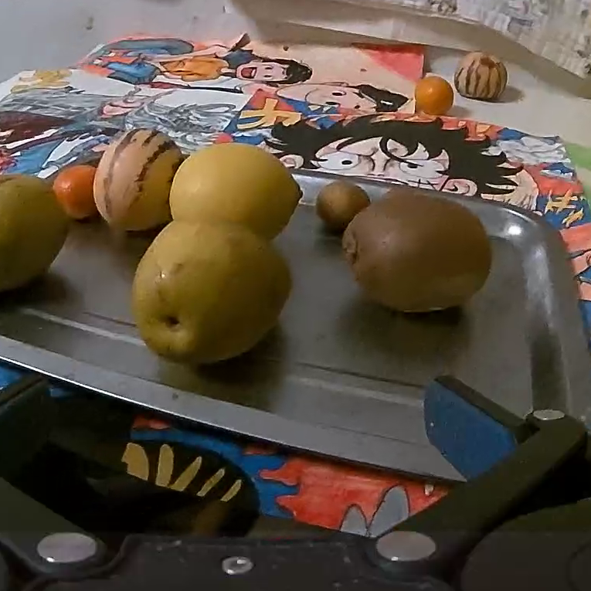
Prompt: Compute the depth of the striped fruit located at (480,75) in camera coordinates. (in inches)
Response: 19 inches

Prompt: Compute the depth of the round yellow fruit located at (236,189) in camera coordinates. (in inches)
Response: 11 inches

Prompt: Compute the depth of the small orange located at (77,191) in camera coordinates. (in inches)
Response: 12 inches

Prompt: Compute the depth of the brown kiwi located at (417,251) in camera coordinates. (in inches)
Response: 9 inches

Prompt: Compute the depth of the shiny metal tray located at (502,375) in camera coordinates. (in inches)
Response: 8 inches

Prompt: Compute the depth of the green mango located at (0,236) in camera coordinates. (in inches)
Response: 9 inches

